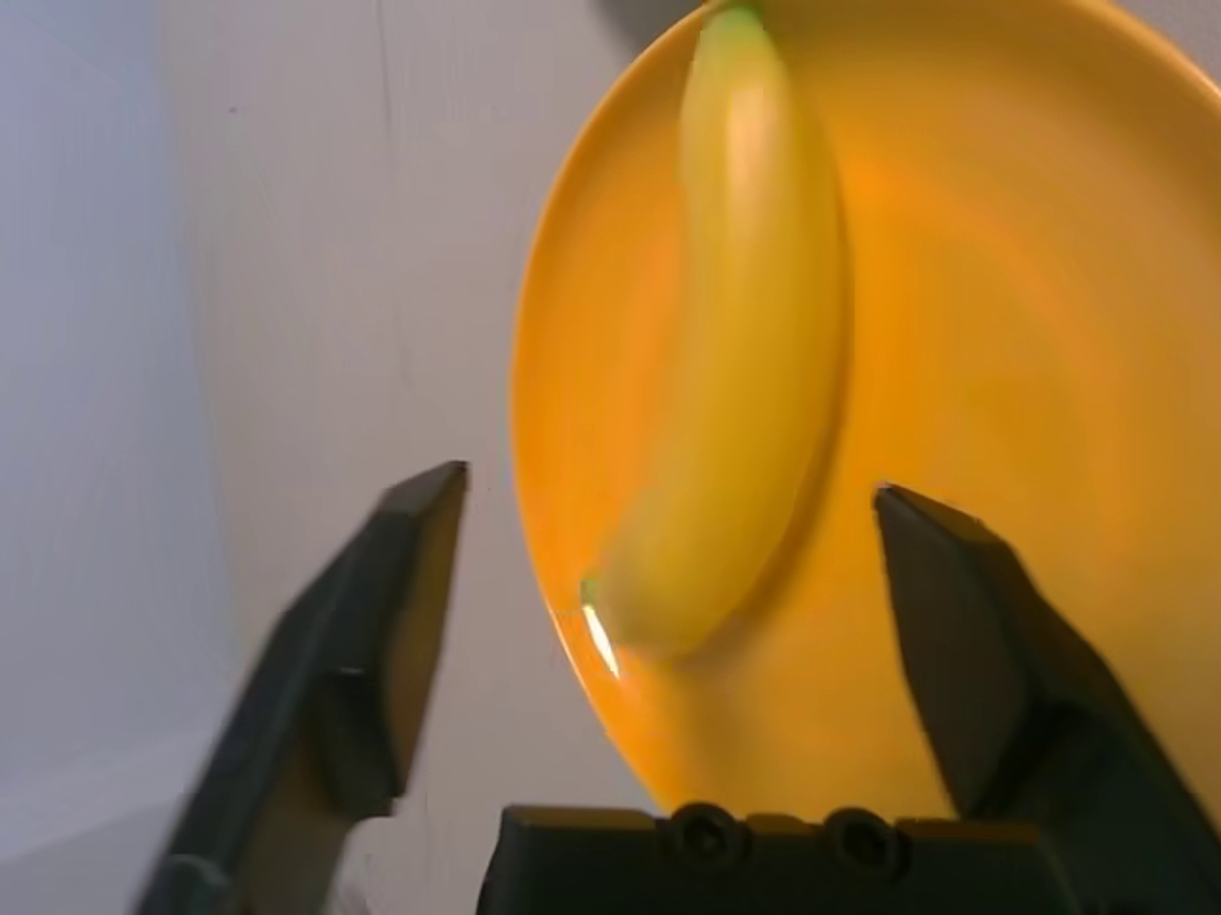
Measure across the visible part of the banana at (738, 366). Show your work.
Actual size ~ 12.8 cm
Endpoints: (680, 654), (795, 91)
Apparent size = sqrt((795 - 680)**2 + (654 - 91)**2) = 575 px
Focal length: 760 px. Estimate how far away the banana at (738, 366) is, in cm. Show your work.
Distance from the camera = focal length * actual size / apparent size = 760 * 12.8 / 575 = 16.9 cm
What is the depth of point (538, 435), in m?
0.23
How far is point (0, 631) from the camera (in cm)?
55.6
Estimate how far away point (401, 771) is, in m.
0.09
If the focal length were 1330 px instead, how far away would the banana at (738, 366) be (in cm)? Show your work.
Distance from the camera = focal length * actual size / apparent size = 1330 * 12.8 / 575 = 29.6 cm
